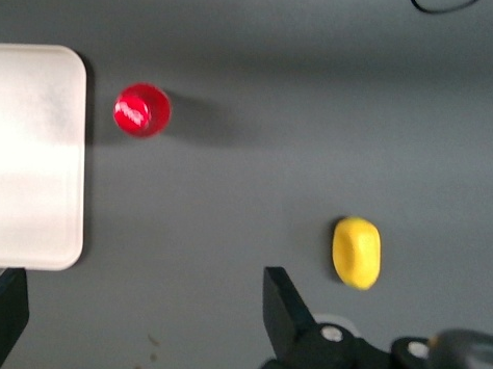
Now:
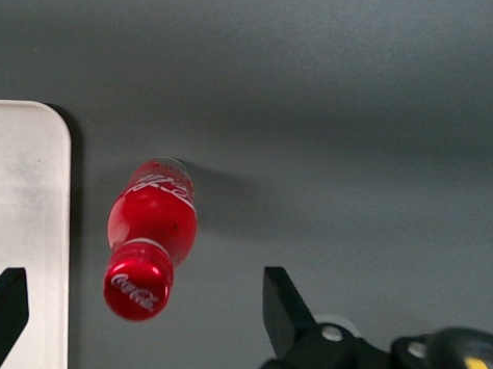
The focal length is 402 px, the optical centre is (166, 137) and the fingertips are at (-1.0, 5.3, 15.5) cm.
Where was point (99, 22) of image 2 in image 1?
out of view
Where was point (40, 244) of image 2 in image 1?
[63, 150]
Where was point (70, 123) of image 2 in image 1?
[85, 62]
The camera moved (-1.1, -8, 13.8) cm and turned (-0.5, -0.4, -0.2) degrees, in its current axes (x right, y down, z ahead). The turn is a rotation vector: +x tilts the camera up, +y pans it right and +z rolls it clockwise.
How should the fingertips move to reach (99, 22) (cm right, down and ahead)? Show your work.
Same point in image 1: out of view, so can't triangulate
Depth by eye ~ 32.7 cm
Right of the camera = (x - centre x) * depth / focal length = (99 - 166) * 32.7 / 402 = -5.5 cm
Down from the camera = (y - centre y) * depth / focal length = (22 - 137) * 32.7 / 402 = -9.4 cm
From the fingertips = (right, down, depth) - fingertips = (-5.5, -9.4, 32.7) - (-1.0, 5.3, 15.5) = (-4.5, -14.7, 17.2) cm
Between the fingers? no
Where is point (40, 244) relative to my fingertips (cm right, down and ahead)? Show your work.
Same point in image 1: (63, 150)
Lens distortion: small
With the camera's turn undone = (63, 150) rotated by (0.5, 0.4, 0.2) degrees = (66, 146)
Parallax in y = 146 - 244 = -98 px
Pixels from centre = 146 - 137 = 9 px
Depth = (focal length * move down - pixels from centre * move ahead) / parallax = (402 * (-8) - 9 * 13.8) / (-98) = (-3216 - 124.2) / (-98) = -3340.2 / (-98) = 34.1 cm
Right of the camera = (x - centre x) * depth / focal length = (40 - 166) * 34.1 / 402 = -10.7 cm
Down from the camera = (y - centre y) * depth / focal length = (244 - 137) * 34.1 / 402 = 9.1 cm
From the fingertips = (right, down, depth) - fingertips = (-10.7, 9.1, 34.1) - (-1.0, 5.3, 15.5) = (-9.7, 3.8, 18.6) cm
Between the fingers? no
